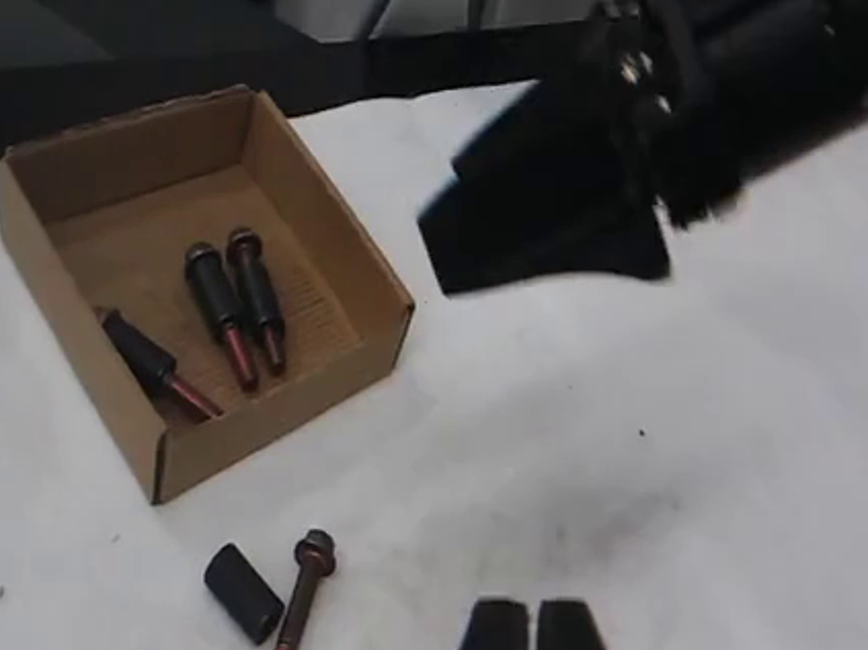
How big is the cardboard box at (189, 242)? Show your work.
Real size ≈ 15.7 cm
Endpoints: (117, 118), (296, 427)
Size in the image = √((296 − 117)² + (427 − 118)²) = 357 px
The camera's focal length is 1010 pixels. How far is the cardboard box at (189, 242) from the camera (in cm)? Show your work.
Distance from the camera = focal length × real size / size in the image = 1010 × 15.7 / 357 = 44.4 cm
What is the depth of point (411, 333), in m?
0.487
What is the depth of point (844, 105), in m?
0.236
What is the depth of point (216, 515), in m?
0.409
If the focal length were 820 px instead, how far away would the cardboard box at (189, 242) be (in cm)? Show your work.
Distance from the camera = focal length × real size / size in the image = 820 × 15.7 / 357 = 36.1 cm
